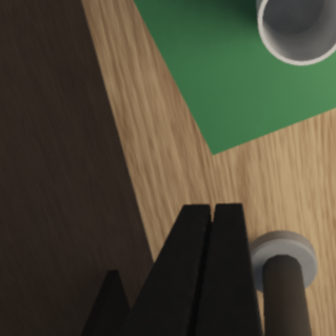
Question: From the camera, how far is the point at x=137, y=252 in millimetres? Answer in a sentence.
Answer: The camera sees the point at x=137, y=252 at a depth of 1516 millimetres.

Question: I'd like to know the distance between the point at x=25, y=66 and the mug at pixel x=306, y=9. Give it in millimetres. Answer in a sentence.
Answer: As the crow flies, the point at x=25, y=66 to the mug at pixel x=306, y=9 is 999 millimetres.

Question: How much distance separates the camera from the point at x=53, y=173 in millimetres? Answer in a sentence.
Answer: The depth of the point at x=53, y=173 is 1420 millimetres.

